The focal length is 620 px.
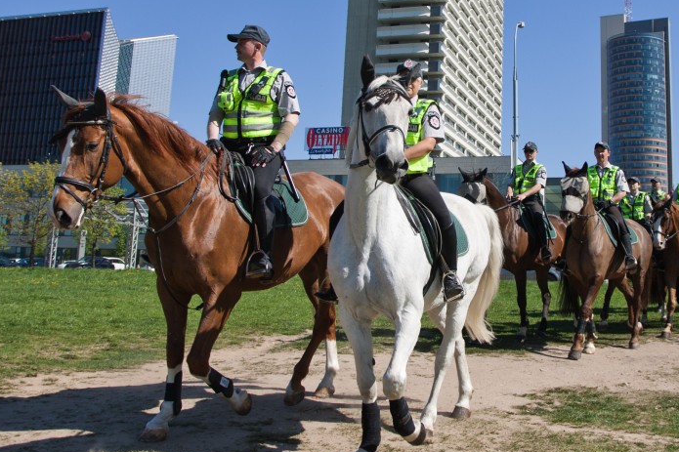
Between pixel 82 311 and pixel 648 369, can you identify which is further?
pixel 82 311

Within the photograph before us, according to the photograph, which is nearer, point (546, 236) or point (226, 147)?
point (226, 147)

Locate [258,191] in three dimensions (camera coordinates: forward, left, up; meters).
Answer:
(6.13, 0.79, 0.34)

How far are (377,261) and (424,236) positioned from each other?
0.70 meters

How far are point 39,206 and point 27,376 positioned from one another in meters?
50.9

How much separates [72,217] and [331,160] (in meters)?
68.8

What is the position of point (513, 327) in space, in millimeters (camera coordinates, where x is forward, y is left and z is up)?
(14264, -3971, -2310)

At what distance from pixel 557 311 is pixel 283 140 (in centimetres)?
1353

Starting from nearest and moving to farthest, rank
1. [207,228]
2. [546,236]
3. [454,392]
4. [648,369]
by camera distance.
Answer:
1. [207,228]
2. [454,392]
3. [648,369]
4. [546,236]

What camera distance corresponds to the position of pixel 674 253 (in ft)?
45.8

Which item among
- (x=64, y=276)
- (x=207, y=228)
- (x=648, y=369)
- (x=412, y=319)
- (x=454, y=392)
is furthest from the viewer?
(x=64, y=276)

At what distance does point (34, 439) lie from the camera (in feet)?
17.8

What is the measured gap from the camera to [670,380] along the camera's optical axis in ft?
27.0

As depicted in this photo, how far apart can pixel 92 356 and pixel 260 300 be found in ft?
32.7

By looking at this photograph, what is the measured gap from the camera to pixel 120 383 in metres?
7.83

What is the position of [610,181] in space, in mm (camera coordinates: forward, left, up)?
(12064, -5304, 884)

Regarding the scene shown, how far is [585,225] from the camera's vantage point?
1088 centimetres

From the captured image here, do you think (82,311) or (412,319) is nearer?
(412,319)

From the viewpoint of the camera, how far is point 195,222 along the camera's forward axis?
5.69m

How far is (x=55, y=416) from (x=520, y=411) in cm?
465

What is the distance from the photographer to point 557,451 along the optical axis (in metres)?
5.12

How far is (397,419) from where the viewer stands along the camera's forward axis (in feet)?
15.8

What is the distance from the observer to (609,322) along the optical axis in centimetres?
1557
